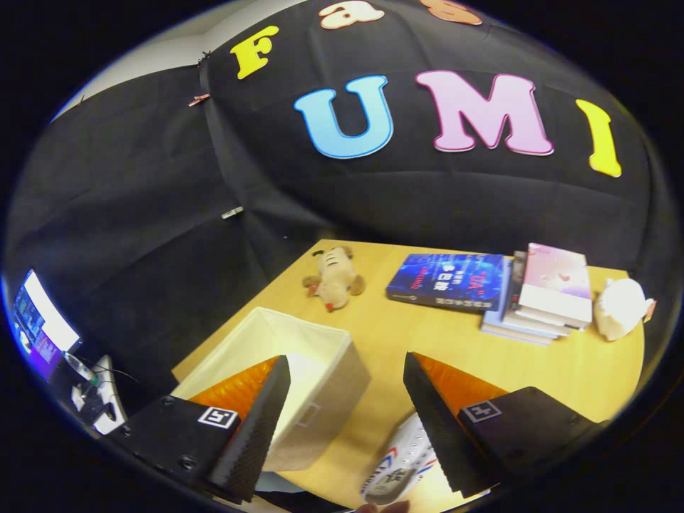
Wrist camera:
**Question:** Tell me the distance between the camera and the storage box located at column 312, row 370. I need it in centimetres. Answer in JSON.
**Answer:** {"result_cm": 41.2}

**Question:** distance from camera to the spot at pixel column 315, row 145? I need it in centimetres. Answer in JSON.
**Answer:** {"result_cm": 77.8}

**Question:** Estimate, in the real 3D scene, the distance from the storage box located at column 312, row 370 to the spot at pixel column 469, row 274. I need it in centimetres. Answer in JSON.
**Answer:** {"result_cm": 41.9}

